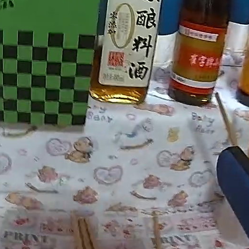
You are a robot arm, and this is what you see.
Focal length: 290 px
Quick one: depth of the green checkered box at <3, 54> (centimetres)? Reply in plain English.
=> From the lens, the green checkered box at <3, 54> is about 23.0 cm away.
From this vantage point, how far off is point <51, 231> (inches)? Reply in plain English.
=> Seen from the camera, point <51, 231> lies at a depth of 13.0 in.
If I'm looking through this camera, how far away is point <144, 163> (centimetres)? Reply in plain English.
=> From the viewpoint of this photo, point <144, 163> is 35.4 cm away.
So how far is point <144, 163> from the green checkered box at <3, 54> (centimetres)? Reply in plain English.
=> Going straight from point <144, 163> to the green checkered box at <3, 54> covers 20.7 cm.
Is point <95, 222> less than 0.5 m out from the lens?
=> Yes.
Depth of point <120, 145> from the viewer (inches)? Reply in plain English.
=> The range from the camera to point <120, 145> is 13.1 in.
